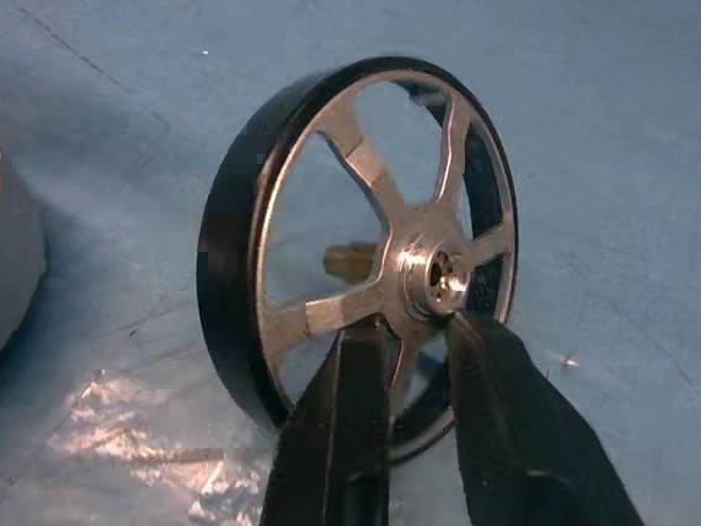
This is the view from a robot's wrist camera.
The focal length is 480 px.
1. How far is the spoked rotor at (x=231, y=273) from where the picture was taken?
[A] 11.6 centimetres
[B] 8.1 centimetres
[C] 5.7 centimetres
[B] 8.1 centimetres
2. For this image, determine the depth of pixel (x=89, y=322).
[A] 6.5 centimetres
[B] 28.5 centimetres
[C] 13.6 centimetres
[C] 13.6 centimetres
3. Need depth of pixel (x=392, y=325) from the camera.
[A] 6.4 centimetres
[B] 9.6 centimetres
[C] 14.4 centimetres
[B] 9.6 centimetres
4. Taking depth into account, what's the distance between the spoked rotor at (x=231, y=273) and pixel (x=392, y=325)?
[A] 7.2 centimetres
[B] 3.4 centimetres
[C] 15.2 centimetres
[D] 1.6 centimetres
[B] 3.4 centimetres
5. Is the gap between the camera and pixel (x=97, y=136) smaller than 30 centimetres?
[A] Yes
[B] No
[A] Yes
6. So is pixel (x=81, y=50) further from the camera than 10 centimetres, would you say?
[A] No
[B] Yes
[B] Yes
